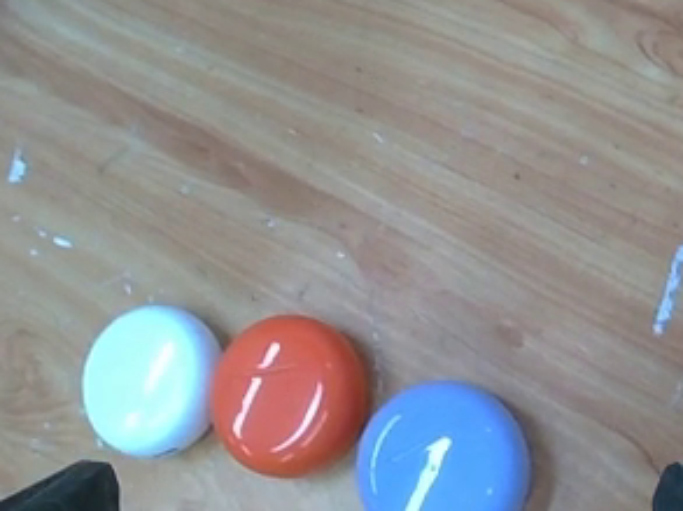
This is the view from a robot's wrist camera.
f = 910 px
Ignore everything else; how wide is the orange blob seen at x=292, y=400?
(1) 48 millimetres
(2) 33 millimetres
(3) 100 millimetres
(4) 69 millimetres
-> 1
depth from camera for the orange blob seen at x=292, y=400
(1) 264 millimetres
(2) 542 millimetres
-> 1
